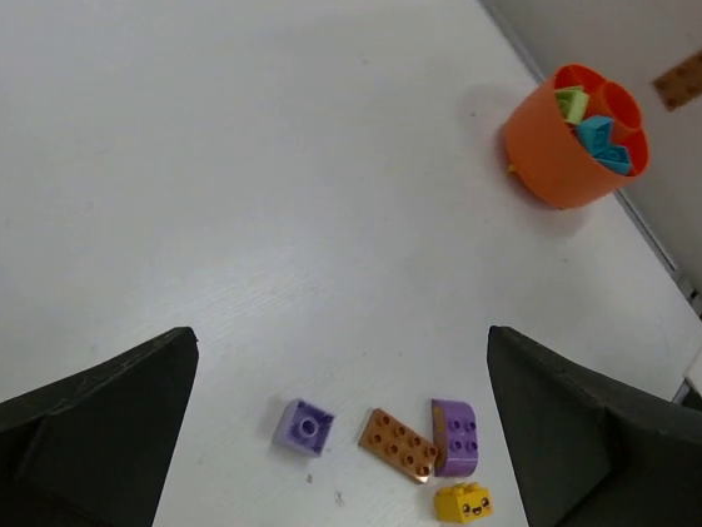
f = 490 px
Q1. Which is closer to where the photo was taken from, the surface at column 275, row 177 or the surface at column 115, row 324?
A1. The surface at column 115, row 324.

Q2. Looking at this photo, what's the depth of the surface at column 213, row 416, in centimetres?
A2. Around 33.6 centimetres.

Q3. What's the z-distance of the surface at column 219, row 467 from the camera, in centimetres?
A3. Around 32.5 centimetres.

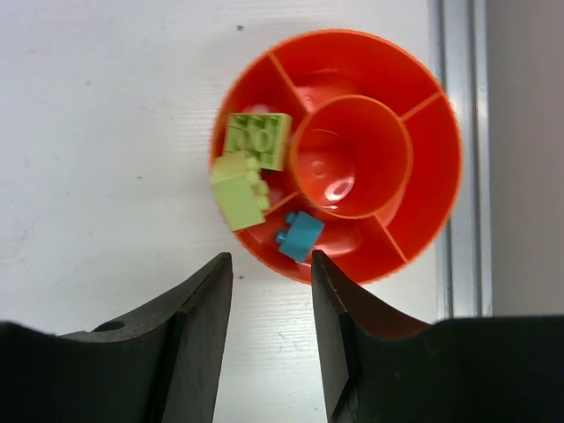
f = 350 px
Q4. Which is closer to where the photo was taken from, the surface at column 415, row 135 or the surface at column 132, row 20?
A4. The surface at column 415, row 135.

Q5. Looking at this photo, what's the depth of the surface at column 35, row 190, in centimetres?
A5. Around 27.3 centimetres.

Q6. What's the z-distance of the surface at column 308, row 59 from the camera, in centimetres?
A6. Around 23.1 centimetres.

